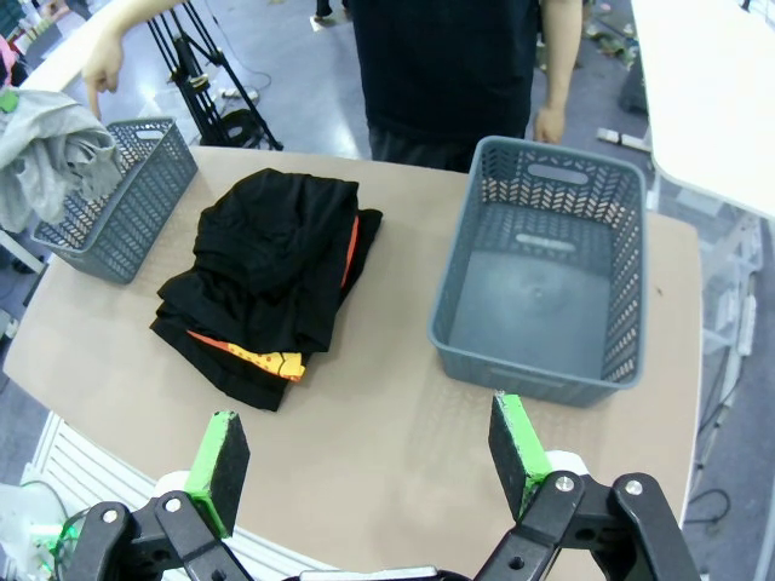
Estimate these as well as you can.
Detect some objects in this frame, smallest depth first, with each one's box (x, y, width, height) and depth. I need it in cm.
- folded black clothing: [151, 169, 230, 241], 50.6 cm
- gray plastic basket: [429, 138, 218, 269], 56.8 cm
- gray plastic basket: [33, 117, 164, 166], 61.2 cm
- white table: [632, 0, 143, 219], 78.0 cm
- clear plastic bin: [702, 259, 48, 96], 136.0 cm
- clear plastic bin: [659, 188, 104, 86], 152.7 cm
- black tripod: [148, 1, 135, 149], 217.0 cm

